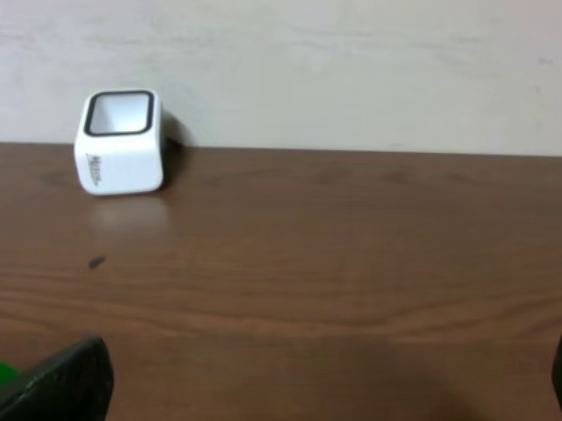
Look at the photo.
(1) camera to the surface at column 344, row 218 distance pls
Solution: Its depth is about 452 mm.
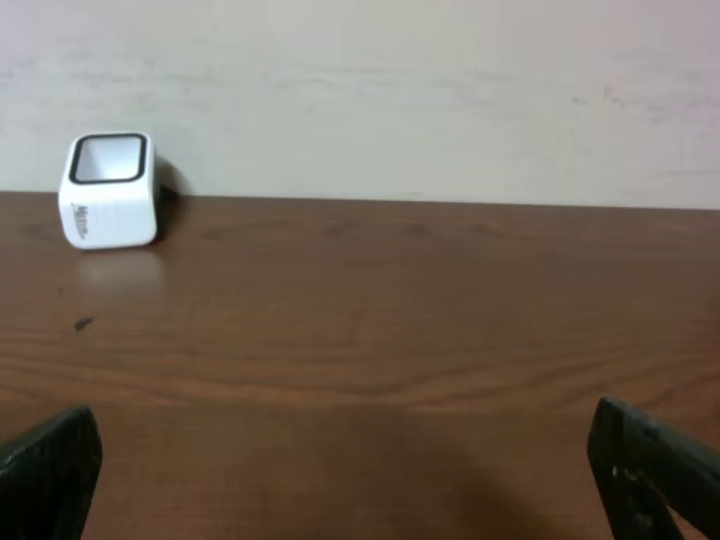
(2) camera to the surface at column 350, row 495 distance pls
Solution: Its depth is about 265 mm.
